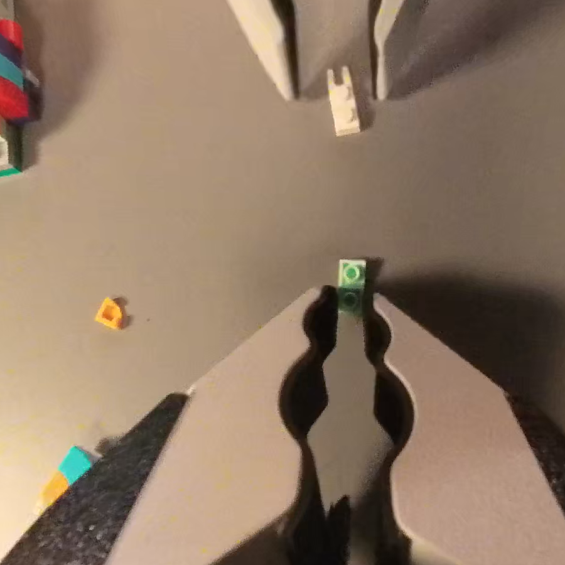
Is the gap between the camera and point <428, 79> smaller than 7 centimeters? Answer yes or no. no
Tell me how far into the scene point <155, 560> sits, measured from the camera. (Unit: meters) 0.065 meters
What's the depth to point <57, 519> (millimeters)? 72 millimeters
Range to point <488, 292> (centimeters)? 14.6 centimeters
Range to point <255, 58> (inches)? 7.5 inches
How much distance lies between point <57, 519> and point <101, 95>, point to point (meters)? 0.162 meters
